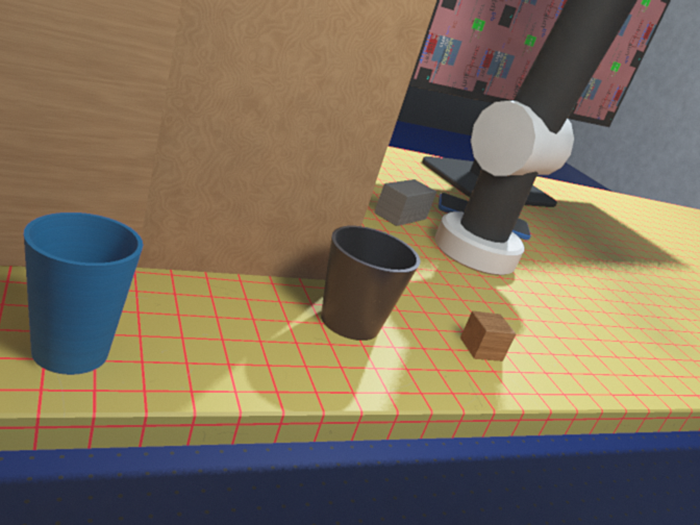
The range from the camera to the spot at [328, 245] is 62.0 cm.
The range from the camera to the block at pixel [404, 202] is 81.0 cm.
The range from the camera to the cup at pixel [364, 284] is 52.4 cm.
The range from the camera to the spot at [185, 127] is 51.2 cm.
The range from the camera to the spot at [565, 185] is 130.8 cm.
